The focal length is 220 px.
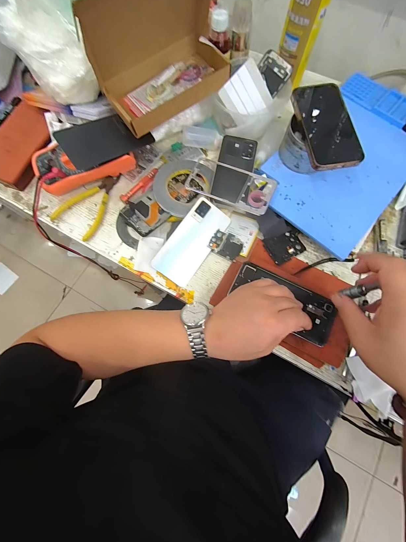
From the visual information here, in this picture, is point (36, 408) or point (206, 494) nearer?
point (36, 408)

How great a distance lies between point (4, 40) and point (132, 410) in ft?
2.077

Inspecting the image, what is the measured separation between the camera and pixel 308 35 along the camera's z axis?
0.403 metres

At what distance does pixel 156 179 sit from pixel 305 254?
1.021 feet

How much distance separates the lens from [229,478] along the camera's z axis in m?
0.278

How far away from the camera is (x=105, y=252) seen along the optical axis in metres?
0.411

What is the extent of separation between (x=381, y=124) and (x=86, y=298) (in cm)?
135.5

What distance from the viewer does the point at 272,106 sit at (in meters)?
0.412

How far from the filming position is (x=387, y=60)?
1.753ft

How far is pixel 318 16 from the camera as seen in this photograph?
0.384 metres

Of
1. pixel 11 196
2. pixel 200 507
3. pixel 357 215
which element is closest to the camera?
pixel 200 507

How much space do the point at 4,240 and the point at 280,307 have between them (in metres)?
1.703

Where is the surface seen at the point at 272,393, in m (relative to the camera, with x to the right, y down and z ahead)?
(0.164, 0.290, 0.525)

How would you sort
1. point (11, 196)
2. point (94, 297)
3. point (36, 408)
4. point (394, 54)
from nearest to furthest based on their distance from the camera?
point (36, 408) < point (11, 196) < point (394, 54) < point (94, 297)

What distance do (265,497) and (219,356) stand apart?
0.178 metres

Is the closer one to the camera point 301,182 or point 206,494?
point 206,494

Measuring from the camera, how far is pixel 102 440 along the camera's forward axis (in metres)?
0.266

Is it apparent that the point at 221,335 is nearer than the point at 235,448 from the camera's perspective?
Yes

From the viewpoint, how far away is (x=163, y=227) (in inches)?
16.57

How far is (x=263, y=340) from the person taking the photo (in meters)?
0.251

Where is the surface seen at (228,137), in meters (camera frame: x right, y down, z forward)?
(0.053, -0.272, 0.455)

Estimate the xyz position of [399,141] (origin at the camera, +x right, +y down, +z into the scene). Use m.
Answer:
(0.391, -0.257, 0.443)

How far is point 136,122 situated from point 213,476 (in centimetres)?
52.8
